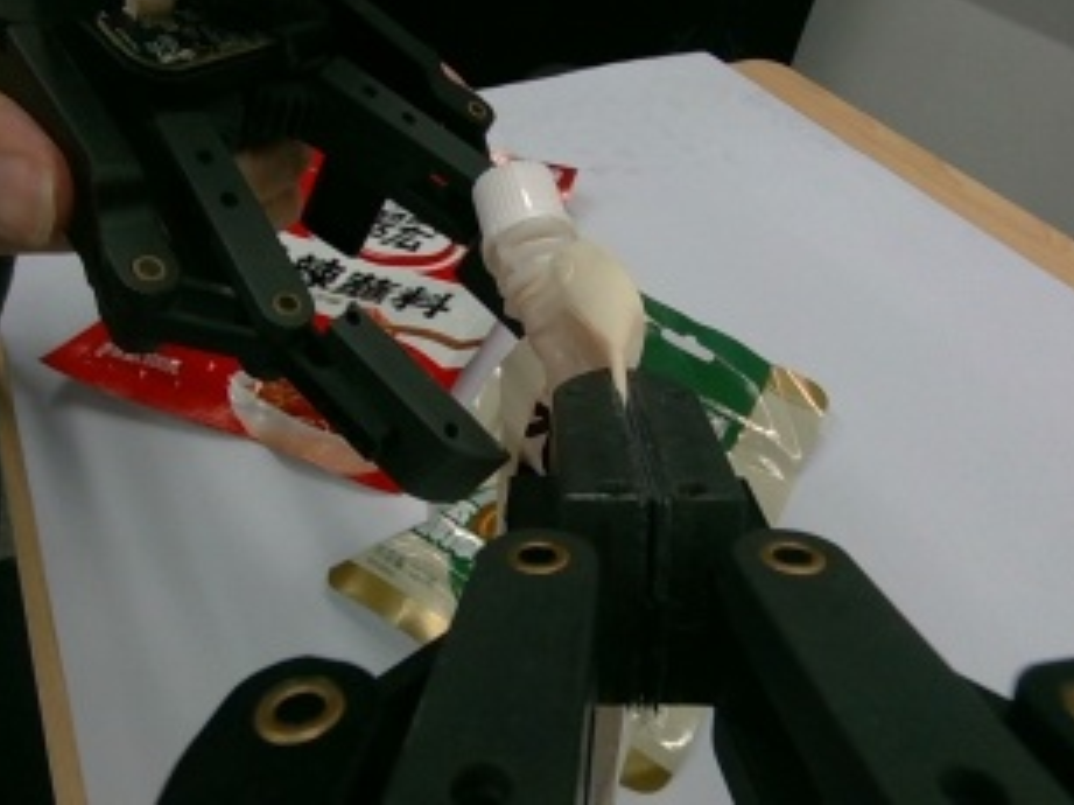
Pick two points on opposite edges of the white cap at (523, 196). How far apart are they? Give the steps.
True size ≈ 1.8 cm
Edge pixels: (478, 205), (557, 191)
Size in the image = sqrt((557 - 478)^2 + (205 - 191)^2) = 80 px
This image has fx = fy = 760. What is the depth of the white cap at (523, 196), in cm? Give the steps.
Distance = focal length * true size / size in the image = 760 * 1.8 / 80 = 17.1 cm
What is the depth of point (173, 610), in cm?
24.6
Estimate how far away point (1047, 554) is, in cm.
29.2
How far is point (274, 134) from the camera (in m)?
0.175
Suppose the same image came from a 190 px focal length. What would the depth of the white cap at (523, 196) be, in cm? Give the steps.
Distance = focal length * true size / size in the image = 190 * 1.8 / 80 = 4.3 cm
